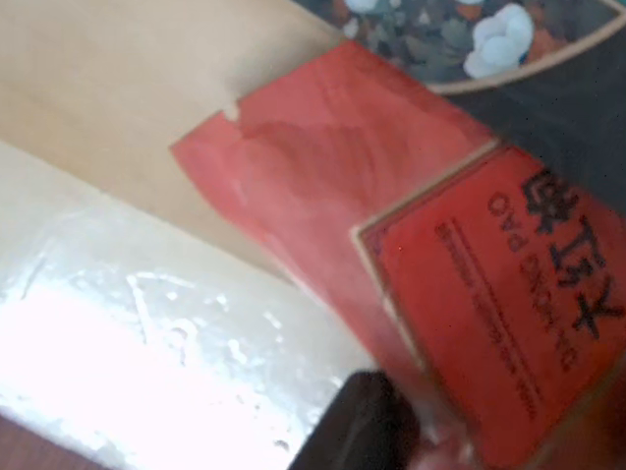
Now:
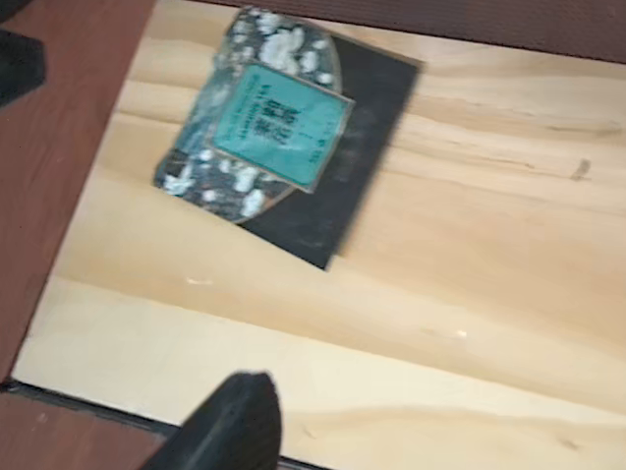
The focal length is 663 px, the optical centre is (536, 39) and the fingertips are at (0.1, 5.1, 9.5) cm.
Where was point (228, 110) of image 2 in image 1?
out of view
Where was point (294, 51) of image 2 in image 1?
out of view
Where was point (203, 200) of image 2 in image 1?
[343, 5]
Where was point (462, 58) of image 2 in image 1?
out of view
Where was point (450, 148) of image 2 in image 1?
out of view
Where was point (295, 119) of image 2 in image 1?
out of view
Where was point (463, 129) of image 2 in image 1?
out of view
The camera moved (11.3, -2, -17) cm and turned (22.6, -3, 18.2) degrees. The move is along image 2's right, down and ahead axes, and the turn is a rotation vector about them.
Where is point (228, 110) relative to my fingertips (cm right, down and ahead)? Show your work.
In image 1: out of view, so can't triangulate
Estimated depth ≈ 28.3 cm
Right of the camera ≈ -13.2 cm
Down from the camera ≈ 2.8 cm
From the fingertips = (right, down, depth) - fingertips = (-13.2, 2.8, 28.3) - (0.1, 5.1, 9.5) = (-13.3, -2.3, 18.8) cm
Between the fingers? no
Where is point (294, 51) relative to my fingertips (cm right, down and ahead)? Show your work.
In image 1: out of view, so can't triangulate
Estimated depth ≈ 28.8 cm
Right of the camera = (x - centre x) · depth / focal length = (294 - 536) · 28.8 / 663 = -10.5 cm
Down from the camera = (y - centre y) · depth / focal length = (51 - 39) · 28.8 / 663 = 0.5 cm
From the fingertips = (right, down, depth) - fingertips = (-10.5, 0.5, 28.8) - (0.1, 5.1, 9.5) = (-10.6, -4.6, 19.3) cm
Between the fingers? no
